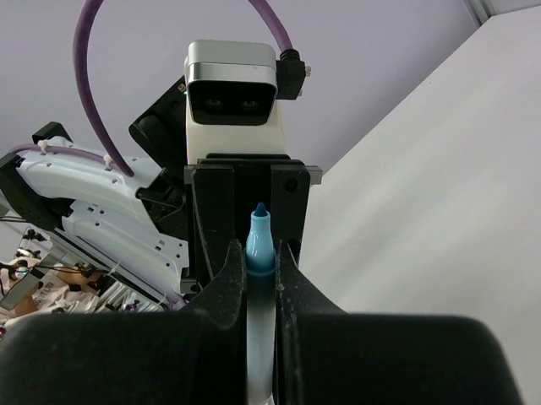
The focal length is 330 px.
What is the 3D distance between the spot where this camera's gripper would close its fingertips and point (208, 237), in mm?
35

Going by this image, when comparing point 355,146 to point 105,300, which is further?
point 105,300

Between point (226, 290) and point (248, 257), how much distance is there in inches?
1.20

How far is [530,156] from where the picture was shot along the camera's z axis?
0.40m

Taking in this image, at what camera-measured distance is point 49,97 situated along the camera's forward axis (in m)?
0.64

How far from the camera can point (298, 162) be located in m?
0.18

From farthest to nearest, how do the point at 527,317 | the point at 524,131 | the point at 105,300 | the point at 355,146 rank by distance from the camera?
the point at 105,300
the point at 355,146
the point at 524,131
the point at 527,317

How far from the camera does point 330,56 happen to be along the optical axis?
2.377 feet

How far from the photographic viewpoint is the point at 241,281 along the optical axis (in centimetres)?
9.8

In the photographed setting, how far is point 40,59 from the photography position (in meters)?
0.62

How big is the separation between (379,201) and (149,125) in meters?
0.42

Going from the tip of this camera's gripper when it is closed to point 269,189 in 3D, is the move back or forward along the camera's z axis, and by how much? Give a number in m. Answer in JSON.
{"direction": "forward", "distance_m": 0.034}

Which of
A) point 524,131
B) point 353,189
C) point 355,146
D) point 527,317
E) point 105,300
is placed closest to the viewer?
point 527,317

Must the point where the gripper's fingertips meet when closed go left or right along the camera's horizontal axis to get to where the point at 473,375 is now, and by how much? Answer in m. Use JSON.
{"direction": "right", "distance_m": 0.021}

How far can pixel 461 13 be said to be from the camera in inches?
29.36

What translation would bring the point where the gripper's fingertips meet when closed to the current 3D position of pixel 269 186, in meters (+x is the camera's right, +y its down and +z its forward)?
(0.002, -0.030, 0.033)

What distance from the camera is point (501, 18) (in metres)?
0.67

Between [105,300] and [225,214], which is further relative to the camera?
[105,300]

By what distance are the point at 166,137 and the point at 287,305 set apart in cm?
19.3

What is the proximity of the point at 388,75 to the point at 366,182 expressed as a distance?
1.033ft

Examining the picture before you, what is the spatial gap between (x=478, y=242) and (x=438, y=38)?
59.4 cm

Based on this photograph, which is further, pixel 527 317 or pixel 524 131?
pixel 524 131

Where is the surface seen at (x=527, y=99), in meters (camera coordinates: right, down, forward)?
(0.370, -0.149, 0.466)

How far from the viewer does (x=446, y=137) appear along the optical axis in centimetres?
53.8

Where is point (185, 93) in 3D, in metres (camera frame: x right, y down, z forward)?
(-0.059, -0.078, 0.232)

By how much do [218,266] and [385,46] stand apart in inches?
29.36

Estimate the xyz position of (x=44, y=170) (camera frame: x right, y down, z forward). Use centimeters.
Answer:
(-24.9, -3.7, 36.2)
